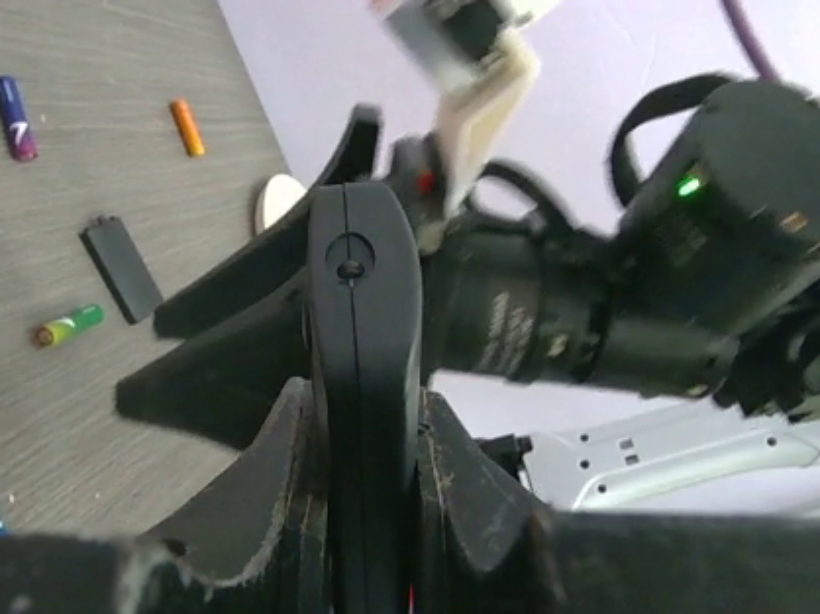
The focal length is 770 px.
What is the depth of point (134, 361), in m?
0.408
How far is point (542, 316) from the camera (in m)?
0.249
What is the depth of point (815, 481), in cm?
78.0
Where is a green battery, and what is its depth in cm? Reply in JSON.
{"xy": [83, 318], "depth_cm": 36.5}
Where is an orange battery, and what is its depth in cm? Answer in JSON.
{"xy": [183, 118], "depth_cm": 56.2}
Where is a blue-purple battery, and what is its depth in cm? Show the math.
Location: (22, 146)
Opposite edges: (1, 78), (27, 160)
Apparent size = sqrt((27 - 1)^2 + (160 - 78)^2) = 86 px
True size ≈ 4.3 cm
Distance from the camera = focal length * true size / apparent size = 770 * 4.3 / 86 = 38.5 cm
